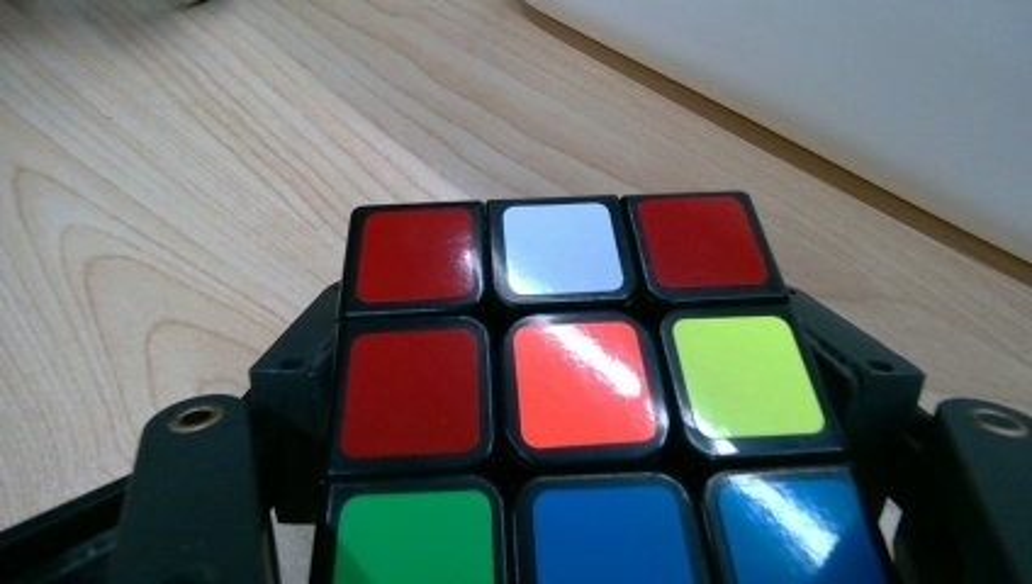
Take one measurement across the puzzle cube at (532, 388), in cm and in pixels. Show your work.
Actual size ≈ 5.5 cm
Edges: (338, 390), (822, 386)
Size in the image = √((822 - 338)² + (390 - 386)²) = 484 px
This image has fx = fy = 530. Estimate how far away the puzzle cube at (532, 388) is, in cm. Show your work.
Depth = focal length × actual size / size in the image = 530 × 5.5 / 484 = 6.0 cm
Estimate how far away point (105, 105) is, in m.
0.169
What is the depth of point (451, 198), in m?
0.150
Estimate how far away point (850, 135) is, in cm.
14.0
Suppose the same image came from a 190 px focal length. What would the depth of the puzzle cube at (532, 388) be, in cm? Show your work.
Depth = focal length × actual size / size in the image = 190 × 5.5 / 484 = 2.2 cm
